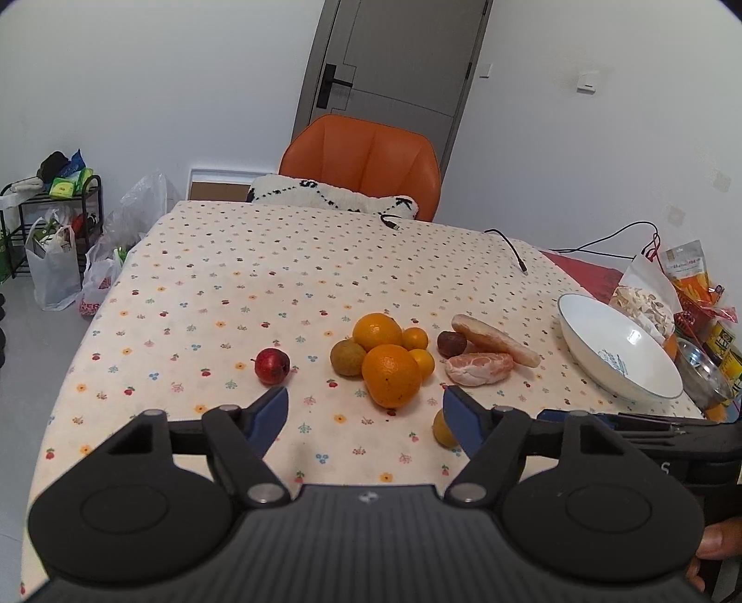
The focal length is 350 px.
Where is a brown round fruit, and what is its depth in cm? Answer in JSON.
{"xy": [348, 357], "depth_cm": 23.8}
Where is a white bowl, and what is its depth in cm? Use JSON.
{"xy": [617, 348], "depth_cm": 38.1}
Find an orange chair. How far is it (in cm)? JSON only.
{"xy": [367, 163], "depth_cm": 99.0}
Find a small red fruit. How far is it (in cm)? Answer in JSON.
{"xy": [272, 365], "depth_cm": 21.3}
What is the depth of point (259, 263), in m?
0.359
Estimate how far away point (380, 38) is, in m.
1.321
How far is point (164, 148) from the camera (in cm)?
132.8
